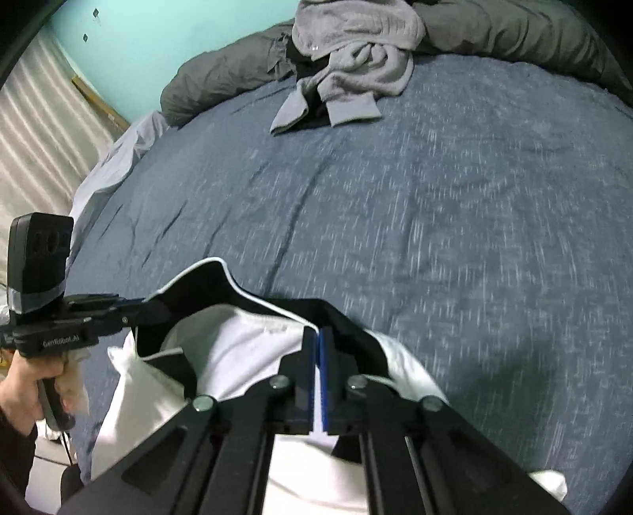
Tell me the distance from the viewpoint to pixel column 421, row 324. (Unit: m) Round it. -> 0.14 m
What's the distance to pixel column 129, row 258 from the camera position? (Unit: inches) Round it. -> 15 in
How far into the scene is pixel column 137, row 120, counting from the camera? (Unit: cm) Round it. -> 103 cm
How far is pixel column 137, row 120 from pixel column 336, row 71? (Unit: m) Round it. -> 1.54 m
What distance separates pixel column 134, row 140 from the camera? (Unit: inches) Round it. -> 33 in
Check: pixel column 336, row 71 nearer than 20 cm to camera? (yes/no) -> no
